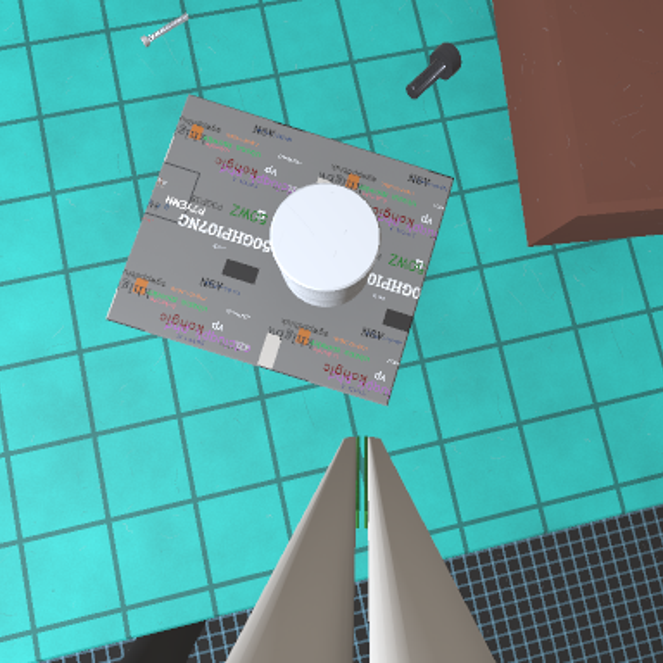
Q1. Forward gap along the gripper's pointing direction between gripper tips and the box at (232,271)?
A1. About 7.0 cm

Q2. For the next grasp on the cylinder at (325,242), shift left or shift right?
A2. Left

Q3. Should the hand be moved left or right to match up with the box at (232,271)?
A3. Left

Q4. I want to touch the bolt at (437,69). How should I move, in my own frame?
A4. Right 3.6 cm, up 10.6 cm and forward 15.8 cm

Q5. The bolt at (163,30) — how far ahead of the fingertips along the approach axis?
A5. About 16.6 cm

